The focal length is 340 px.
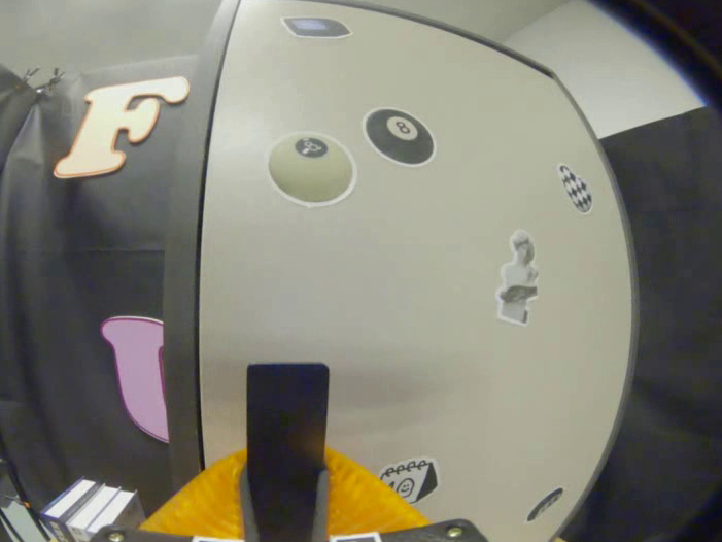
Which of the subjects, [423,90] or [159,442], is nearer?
[423,90]

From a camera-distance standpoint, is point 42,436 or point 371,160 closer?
point 371,160

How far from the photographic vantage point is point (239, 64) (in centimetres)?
16.4

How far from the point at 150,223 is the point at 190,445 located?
56.2cm

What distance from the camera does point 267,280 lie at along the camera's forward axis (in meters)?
0.145

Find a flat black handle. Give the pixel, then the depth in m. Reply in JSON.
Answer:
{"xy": [287, 416], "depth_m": 0.105}

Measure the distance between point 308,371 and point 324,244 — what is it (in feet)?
0.234

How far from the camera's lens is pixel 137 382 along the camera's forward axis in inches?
18.15

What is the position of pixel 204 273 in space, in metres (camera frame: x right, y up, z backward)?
(-0.068, 0.000, -0.137)

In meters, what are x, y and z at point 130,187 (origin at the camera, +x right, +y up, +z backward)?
(-0.440, 0.212, -0.540)

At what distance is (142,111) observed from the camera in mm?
577

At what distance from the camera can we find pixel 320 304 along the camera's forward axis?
151 millimetres

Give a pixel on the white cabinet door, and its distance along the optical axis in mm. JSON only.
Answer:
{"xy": [424, 343], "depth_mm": 166}

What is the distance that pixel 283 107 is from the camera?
0.165 m

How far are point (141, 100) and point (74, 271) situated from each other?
49.4cm

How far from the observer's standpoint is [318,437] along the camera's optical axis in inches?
4.15

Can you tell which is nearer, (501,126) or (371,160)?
(371,160)

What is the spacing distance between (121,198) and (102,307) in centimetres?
25.3

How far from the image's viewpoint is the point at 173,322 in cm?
12.8
